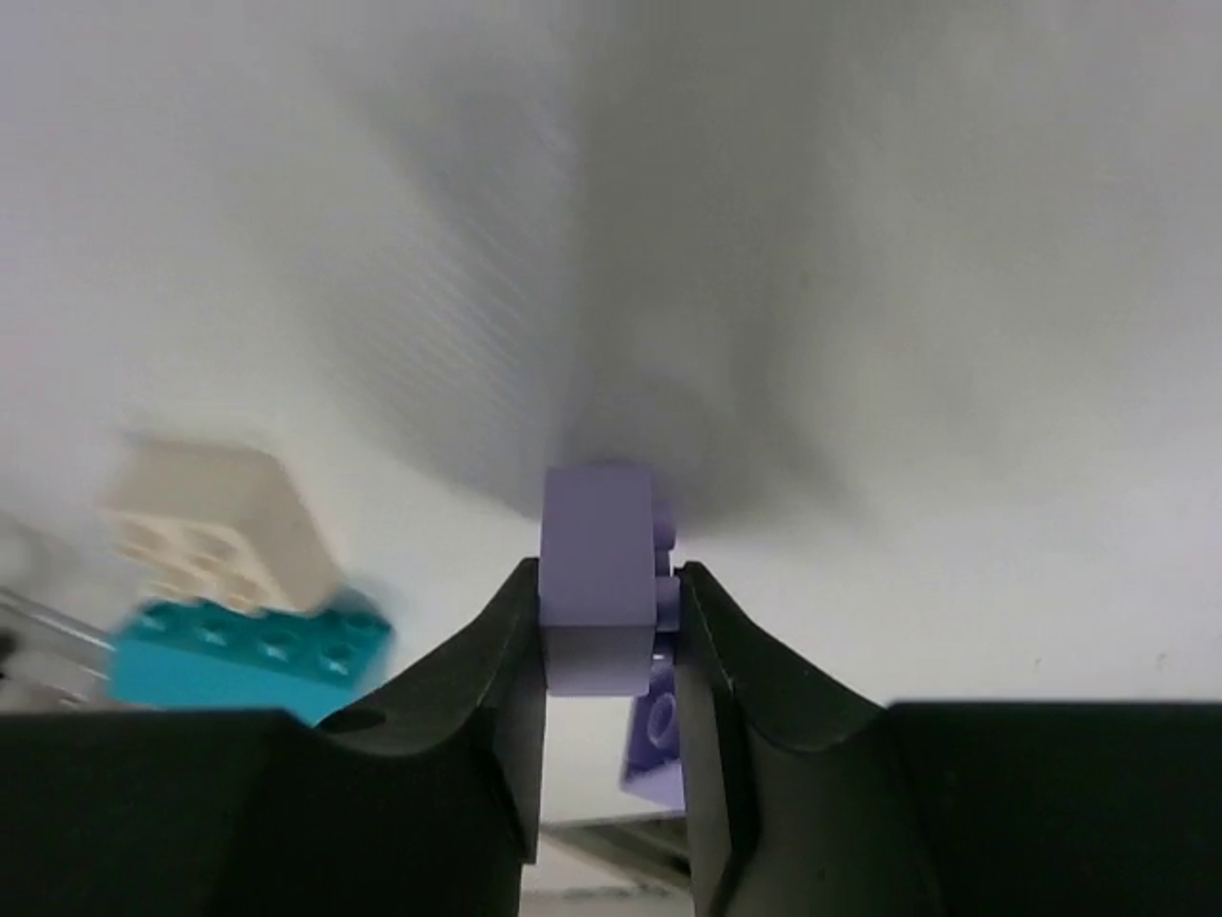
Could you estimate how far the cyan lego seen at <201, 654> is from the camera?
Answer: Estimated at 19.2 centimeters.
For a 5 centimeters opening, is the purple lego seen at <608, 591> narrow enough? Reply YES or NO.
Answer: YES.
Determine the length of the purple lego seen at <608, 591>.
Answer: I'd put the purple lego seen at <608, 591> at 4.1 centimeters.
What's the camera's distance to the purple lego seen at <608, 591>?
Answer: 12.1 centimeters.
